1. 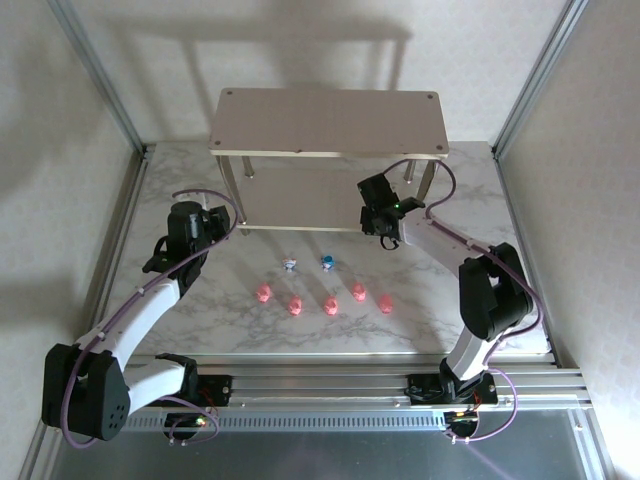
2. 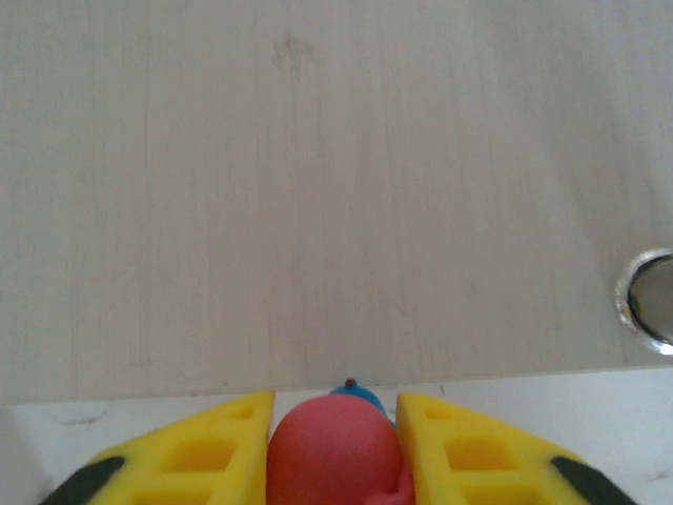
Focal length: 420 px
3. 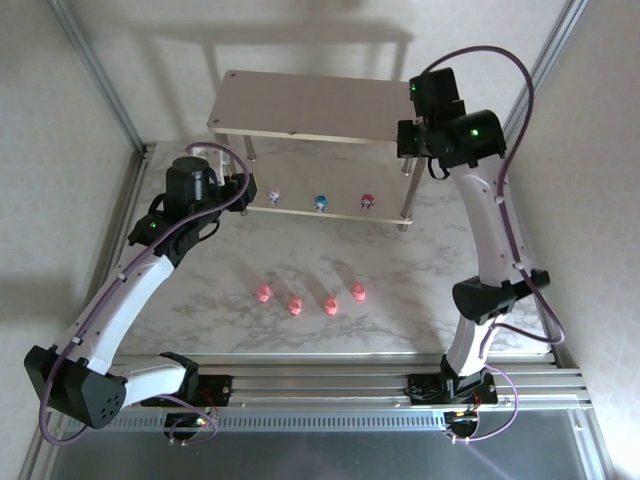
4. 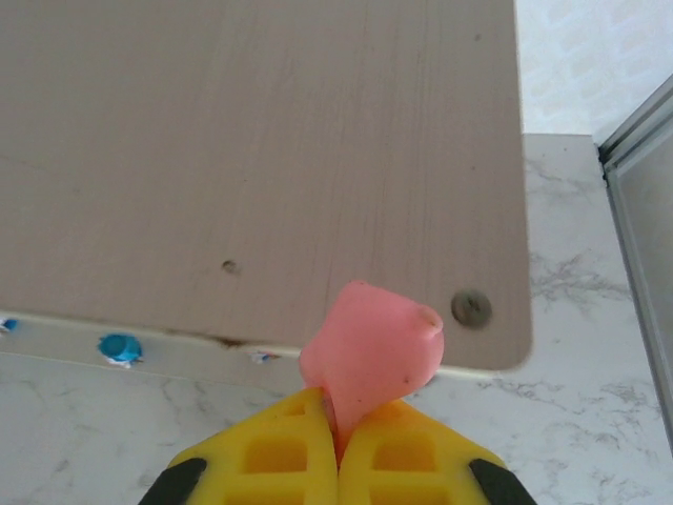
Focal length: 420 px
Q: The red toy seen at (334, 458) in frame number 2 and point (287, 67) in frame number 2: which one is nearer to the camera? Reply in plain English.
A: Looks like the red toy seen at (334, 458) in frame number 2.
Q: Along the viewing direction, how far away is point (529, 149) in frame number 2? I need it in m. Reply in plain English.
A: The camera is 0.130m from point (529, 149) in frame number 2.
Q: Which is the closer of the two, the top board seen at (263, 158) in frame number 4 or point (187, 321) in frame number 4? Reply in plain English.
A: The closer one is point (187, 321) in frame number 4.
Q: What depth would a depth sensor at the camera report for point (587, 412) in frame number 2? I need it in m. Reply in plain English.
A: It's roughly 0.181m from the lens.
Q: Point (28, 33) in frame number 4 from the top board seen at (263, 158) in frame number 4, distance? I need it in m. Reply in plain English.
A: Around 0.116m, point to point.
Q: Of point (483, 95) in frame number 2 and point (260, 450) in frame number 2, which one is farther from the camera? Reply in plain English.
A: Point (483, 95) in frame number 2 is farther.
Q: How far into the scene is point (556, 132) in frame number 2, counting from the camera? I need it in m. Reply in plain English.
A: Estimated at 0.131m.
